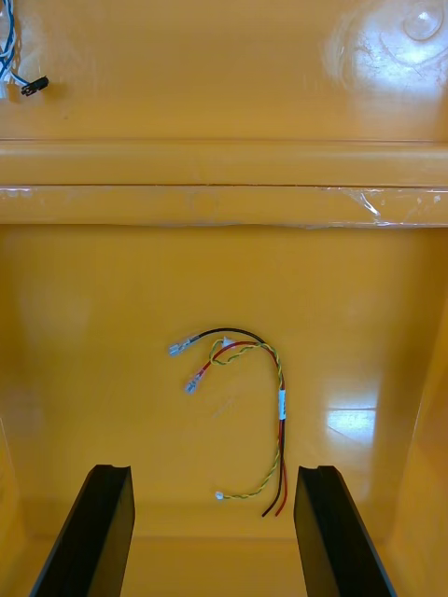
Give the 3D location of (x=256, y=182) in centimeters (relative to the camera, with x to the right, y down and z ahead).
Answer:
(1.6, -4.6, 14.6)

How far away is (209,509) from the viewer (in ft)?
0.970

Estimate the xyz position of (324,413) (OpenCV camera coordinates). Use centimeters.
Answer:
(7.7, 8.3, 26.3)

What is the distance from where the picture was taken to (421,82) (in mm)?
189

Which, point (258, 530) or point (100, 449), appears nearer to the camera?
point (100, 449)

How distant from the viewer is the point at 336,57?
18.5 centimetres

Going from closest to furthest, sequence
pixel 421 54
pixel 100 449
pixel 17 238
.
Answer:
pixel 421 54, pixel 17 238, pixel 100 449

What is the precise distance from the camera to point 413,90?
7.49 inches

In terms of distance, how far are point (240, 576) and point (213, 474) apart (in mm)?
87

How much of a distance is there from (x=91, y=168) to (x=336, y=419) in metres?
0.228

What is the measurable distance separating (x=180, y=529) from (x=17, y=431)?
15.4cm

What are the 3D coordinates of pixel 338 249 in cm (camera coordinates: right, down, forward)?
(7.3, -2.9, 22.0)

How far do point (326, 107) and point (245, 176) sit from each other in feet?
0.280

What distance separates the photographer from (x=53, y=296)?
0.231m

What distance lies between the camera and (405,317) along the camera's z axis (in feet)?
0.775

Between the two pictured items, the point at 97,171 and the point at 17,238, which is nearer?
the point at 97,171

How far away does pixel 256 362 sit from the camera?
247 millimetres

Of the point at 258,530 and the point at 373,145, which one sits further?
the point at 258,530

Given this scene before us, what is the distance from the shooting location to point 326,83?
189 millimetres

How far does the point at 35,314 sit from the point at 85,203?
0.384 ft

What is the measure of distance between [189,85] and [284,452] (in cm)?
25.0

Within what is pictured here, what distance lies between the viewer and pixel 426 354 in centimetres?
24.6

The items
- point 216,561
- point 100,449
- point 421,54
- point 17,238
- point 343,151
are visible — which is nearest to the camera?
point 343,151
